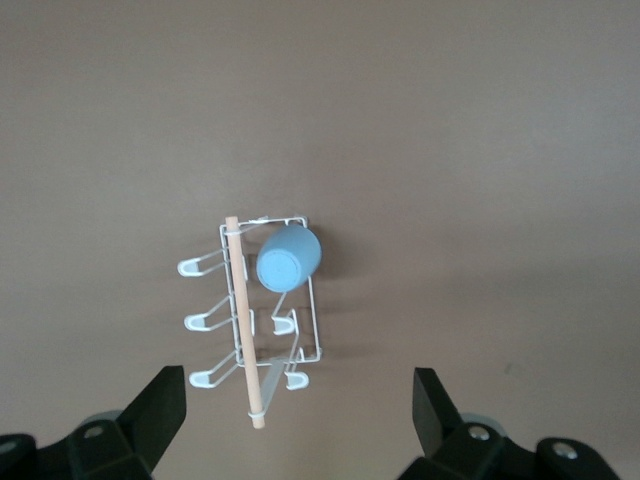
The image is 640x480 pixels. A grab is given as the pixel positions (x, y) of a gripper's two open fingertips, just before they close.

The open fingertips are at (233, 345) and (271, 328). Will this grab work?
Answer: Yes

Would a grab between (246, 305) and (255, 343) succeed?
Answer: No

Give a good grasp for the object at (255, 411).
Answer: [[236, 326], [264, 317]]

